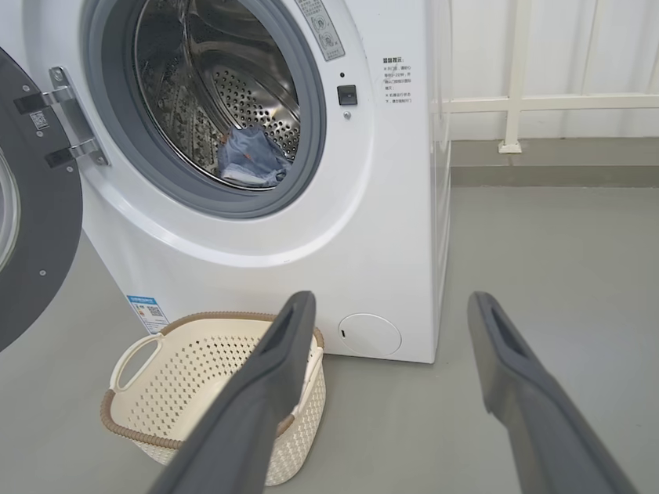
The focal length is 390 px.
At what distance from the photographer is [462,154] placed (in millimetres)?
1129

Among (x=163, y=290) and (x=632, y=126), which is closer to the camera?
(x=163, y=290)

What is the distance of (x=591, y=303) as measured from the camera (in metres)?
0.66

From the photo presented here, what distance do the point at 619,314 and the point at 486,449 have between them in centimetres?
36.9

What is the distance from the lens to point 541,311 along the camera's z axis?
0.67 m

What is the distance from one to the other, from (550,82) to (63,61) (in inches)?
43.83

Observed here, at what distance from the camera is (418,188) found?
0.43m

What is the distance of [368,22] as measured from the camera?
13.95 inches

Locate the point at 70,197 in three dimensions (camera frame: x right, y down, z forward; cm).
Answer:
(-34.2, -6.6, 54.7)

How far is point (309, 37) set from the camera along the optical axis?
397 millimetres

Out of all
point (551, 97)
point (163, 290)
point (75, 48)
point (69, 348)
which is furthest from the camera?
point (551, 97)

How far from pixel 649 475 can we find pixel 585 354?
0.19m

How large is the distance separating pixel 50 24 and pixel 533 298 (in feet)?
2.75

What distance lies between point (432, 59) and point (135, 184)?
448 millimetres

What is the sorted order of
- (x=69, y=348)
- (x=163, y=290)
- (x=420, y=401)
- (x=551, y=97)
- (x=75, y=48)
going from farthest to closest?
1. (x=551, y=97)
2. (x=69, y=348)
3. (x=163, y=290)
4. (x=420, y=401)
5. (x=75, y=48)

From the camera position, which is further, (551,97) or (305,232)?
(551,97)

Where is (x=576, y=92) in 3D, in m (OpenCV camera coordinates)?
(0.705, -0.444, 1.013)

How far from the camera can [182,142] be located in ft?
2.12

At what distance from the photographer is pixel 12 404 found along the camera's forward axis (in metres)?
0.74

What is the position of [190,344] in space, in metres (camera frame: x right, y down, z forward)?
(-0.223, 0.158, 0.655)

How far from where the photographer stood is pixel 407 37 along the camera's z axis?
0.35 metres

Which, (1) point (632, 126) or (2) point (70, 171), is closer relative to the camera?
(2) point (70, 171)

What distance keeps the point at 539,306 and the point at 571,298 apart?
2.67 inches
